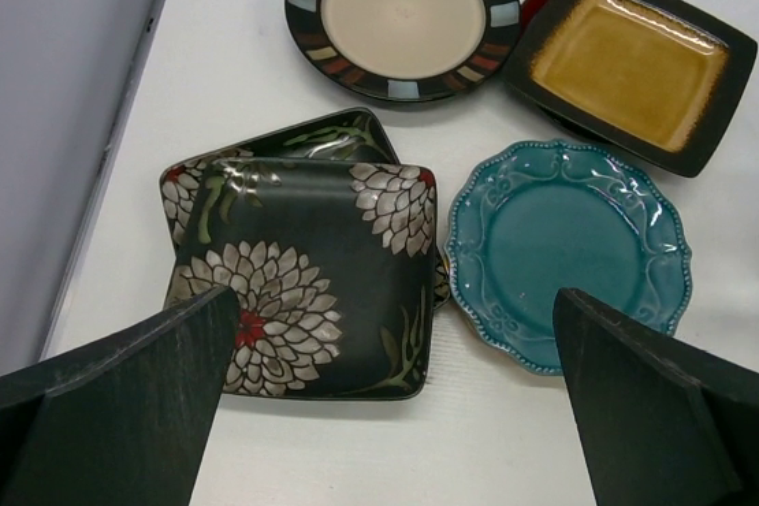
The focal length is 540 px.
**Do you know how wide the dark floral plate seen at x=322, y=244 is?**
7.6 in

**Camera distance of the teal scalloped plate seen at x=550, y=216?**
17.7 in

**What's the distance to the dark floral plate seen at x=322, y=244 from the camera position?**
16.7 in

